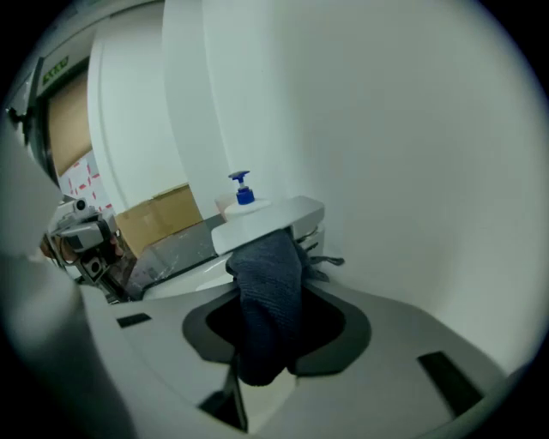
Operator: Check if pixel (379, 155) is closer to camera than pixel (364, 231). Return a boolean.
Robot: True
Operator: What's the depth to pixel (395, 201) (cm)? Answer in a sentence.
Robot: Pixel (395, 201) sits about 9.5 centimetres away.
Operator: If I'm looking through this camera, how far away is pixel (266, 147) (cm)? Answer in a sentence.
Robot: That's 25.1 centimetres.
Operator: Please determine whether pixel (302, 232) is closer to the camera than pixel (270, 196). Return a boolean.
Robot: True
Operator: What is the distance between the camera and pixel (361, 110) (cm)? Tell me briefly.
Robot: Approximately 8.4 centimetres.
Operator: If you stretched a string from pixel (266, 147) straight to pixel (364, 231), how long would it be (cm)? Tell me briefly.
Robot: Somewhere around 23.5 centimetres.
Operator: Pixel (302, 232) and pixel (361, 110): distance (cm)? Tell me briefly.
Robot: About 13.1 centimetres, straight-line.
